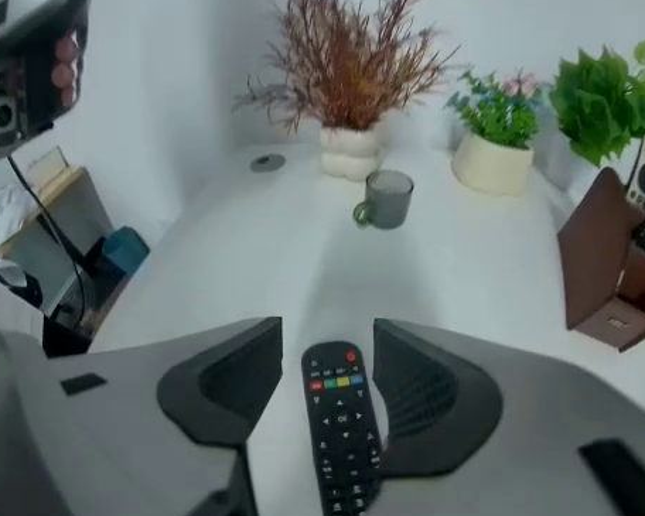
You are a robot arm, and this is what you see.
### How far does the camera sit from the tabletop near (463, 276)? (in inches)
8.2 in, roughly.

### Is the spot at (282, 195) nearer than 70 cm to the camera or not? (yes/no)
yes

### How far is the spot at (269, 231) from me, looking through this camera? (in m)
Its depth is about 0.267 m.

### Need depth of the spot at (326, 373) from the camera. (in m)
Close to 0.154 m.

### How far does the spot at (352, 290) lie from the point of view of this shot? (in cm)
Depth: 21.1 cm.

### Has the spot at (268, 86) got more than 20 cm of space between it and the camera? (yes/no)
yes

